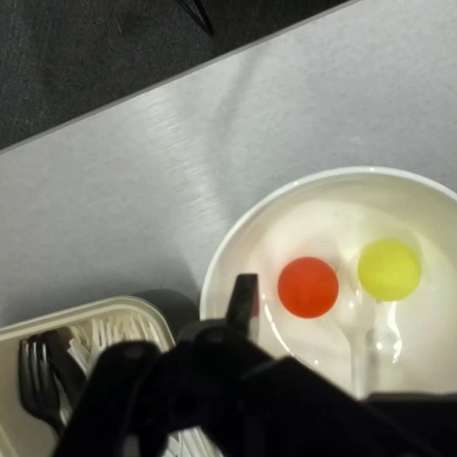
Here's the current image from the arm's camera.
Question: Edge to edge, how wide is the red ball at 308,287 in m? Format: JSON
Answer: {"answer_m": 0.039}

Question: Quick check: how far is the red ball at 308,287 from the white spoon at 358,356 in m? Format: JSON
Answer: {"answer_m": 0.060}

Question: What is the depth value of the red ball at 308,287 in m? Format: JSON
Answer: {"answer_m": 0.294}

